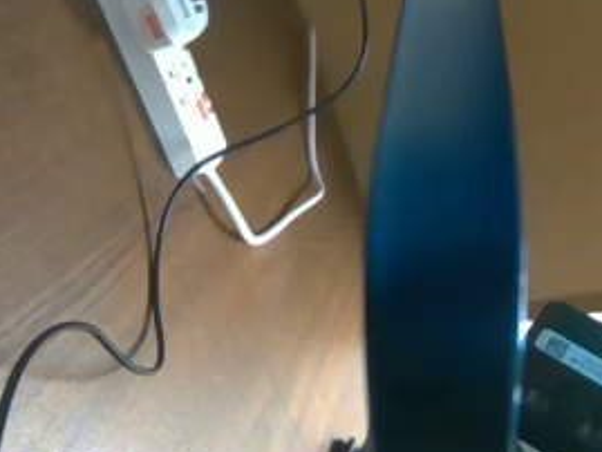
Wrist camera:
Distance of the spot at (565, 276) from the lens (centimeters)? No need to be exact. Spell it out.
Ninety-four centimetres.
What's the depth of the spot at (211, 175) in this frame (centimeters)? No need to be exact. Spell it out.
Sixty-five centimetres.
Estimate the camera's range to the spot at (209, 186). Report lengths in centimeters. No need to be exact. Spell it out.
Sixty-six centimetres.
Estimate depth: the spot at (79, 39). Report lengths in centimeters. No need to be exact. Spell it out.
Fifty-four centimetres.
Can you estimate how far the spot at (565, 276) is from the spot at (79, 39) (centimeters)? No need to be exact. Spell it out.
Sixty-seven centimetres.
